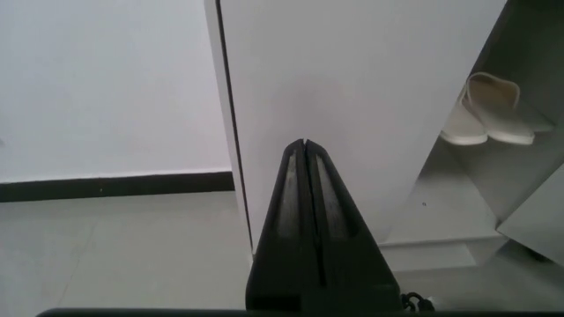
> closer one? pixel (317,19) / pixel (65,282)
pixel (317,19)
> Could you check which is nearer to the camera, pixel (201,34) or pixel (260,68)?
pixel (260,68)
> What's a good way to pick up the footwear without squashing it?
Grip it gently by the edge.
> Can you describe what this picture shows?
Black gripper fingers reach forward in front of a white panel, with a light floor and dark baseboard on the left and pale slippers in a cabinet on the right.
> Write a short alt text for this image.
A dark gripper points toward an open cabinet with pale slippers inside.
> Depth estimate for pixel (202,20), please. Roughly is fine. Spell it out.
four hundred sixty-nine millimetres
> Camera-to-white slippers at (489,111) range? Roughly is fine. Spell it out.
four hundred twenty-nine millimetres
